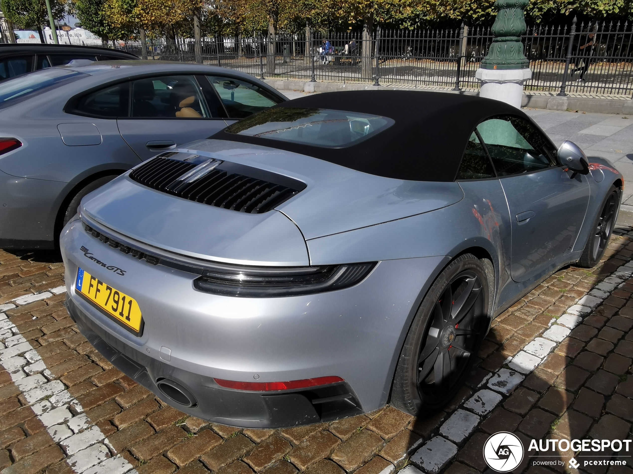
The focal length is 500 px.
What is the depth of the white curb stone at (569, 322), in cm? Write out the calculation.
Edges: (556, 321), (582, 319)
Real size ≈ 17.5 cm
Size in pixels = √((582 - 556)² + (321 - 319)²) = 26 px
Distance from the camera = focal length × real size / size in pixels = 500 × 17.5 / 26 = 336.5 cm
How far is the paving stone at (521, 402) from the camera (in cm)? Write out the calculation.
Edges: (529, 390), (512, 411)
Real size ≈ 14.3 cm
Size in pixels = √((529 - 512)² + (411 - 390)²) = 27 px
Distance from the camera = focal length × real size / size in pixels = 500 × 14.3 / 27 = 264.8 cm
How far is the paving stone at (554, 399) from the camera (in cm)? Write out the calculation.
Edges: (544, 395), (568, 405)
Real size ≈ 13.6 cm
Size in pixels = √((568 - 544)² + (405 - 395)²) = 26 px
Distance from the camera = focal length × real size / size in pixels = 500 × 13.6 / 26 = 261.5 cm
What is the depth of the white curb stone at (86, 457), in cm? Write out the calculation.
Edges: (71, 466), (106, 447)
Real size ≈ 17.9 cm
Size in pixels = √((106 - 71)² + (466 - 447)²) = 40 px
Distance from the camera = focal length × real size / size in pixels = 500 × 17.9 / 40 = 223.8 cm
